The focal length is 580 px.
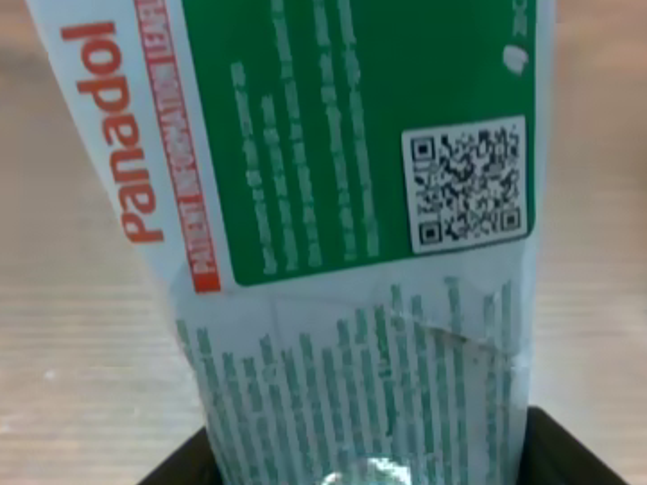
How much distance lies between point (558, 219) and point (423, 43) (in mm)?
153

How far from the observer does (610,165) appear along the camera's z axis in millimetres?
183

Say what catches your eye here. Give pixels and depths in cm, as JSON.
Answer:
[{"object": "Panadol packet", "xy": [348, 178], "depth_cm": 5.9}]

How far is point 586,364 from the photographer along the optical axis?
212 mm

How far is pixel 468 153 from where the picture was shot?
59 millimetres

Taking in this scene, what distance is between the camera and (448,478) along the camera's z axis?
7.8cm

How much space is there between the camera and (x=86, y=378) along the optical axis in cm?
20.8

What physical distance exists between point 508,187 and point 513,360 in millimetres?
23

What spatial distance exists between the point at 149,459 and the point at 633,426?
0.19 m

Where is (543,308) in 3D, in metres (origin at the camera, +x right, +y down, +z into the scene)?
(0.079, 0.024, 0.202)

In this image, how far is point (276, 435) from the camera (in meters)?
0.07

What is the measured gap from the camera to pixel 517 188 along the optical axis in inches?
2.40

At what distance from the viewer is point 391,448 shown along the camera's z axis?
0.07 m

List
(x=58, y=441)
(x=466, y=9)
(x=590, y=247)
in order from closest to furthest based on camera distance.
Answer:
1. (x=466, y=9)
2. (x=590, y=247)
3. (x=58, y=441)

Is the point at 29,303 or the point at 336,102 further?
the point at 29,303

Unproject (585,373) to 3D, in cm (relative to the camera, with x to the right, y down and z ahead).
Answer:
(9.9, 5.0, 21.3)

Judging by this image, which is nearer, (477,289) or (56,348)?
(477,289)
